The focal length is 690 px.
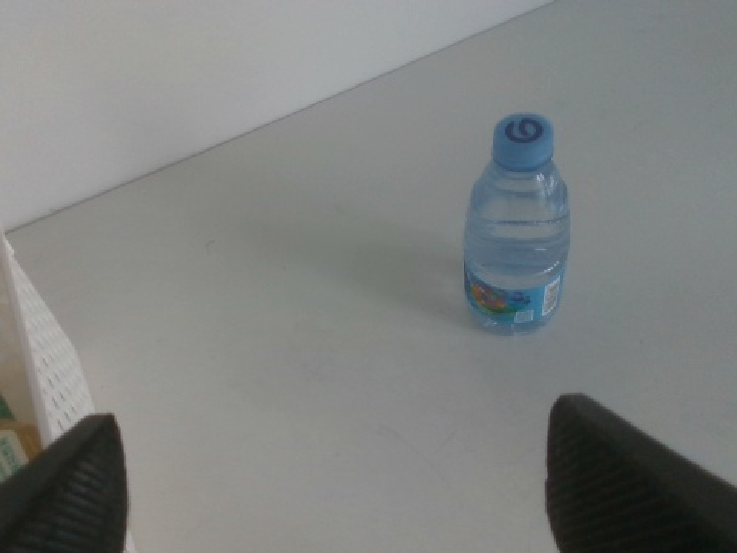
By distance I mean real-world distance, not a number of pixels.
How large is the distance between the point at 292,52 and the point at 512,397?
1.211 ft

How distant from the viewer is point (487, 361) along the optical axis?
47.8 cm

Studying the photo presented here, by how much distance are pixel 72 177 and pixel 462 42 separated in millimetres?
395

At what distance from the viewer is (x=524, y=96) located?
63.2cm

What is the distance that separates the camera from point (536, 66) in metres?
0.652

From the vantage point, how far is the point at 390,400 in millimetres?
469

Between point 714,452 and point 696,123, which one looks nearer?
point 714,452

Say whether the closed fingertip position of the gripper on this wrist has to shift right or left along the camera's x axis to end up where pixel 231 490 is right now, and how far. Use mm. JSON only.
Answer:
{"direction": "left", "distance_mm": 84}

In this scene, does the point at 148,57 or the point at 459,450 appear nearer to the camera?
the point at 459,450

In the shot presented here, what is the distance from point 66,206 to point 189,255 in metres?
0.155

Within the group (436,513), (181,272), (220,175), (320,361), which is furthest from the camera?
(220,175)

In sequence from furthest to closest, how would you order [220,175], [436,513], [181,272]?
[220,175], [181,272], [436,513]

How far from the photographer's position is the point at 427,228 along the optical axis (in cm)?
55.8

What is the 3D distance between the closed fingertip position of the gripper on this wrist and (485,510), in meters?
0.325

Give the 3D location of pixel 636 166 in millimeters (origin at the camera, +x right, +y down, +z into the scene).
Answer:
(208, -86, 561)

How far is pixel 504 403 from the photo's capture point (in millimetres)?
458

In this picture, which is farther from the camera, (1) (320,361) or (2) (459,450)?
(1) (320,361)

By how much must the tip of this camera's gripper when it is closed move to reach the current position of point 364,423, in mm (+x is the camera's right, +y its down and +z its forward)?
(2, 66, 342)

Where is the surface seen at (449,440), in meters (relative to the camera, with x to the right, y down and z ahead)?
(0.051, 0.104, 0.448)

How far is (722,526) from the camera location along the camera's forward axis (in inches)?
3.11

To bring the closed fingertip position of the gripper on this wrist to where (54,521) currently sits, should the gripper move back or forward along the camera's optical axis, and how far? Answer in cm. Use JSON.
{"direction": "back", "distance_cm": 3.2}

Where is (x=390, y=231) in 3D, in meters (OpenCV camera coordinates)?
(0.018, -0.036, 0.561)

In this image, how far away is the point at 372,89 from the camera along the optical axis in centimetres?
67.4

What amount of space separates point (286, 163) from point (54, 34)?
21.5cm

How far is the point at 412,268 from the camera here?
0.536 m

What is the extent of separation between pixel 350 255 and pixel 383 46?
23.9 centimetres

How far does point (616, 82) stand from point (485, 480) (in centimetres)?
37.6
